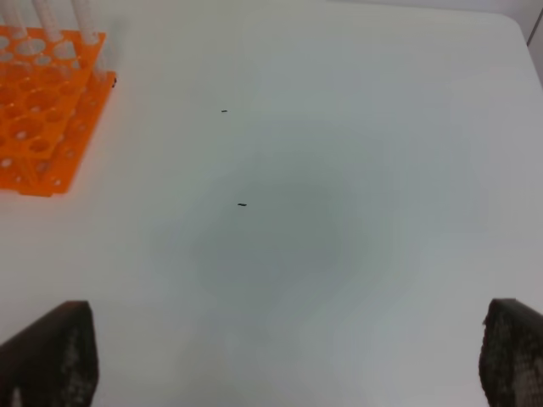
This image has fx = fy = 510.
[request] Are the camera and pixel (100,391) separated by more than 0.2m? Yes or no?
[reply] yes
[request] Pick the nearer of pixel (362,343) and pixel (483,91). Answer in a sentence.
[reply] Of pixel (362,343) and pixel (483,91), the lower depth value goes to pixel (362,343).
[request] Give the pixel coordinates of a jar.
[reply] This image doesn't seem to have a jar in it.
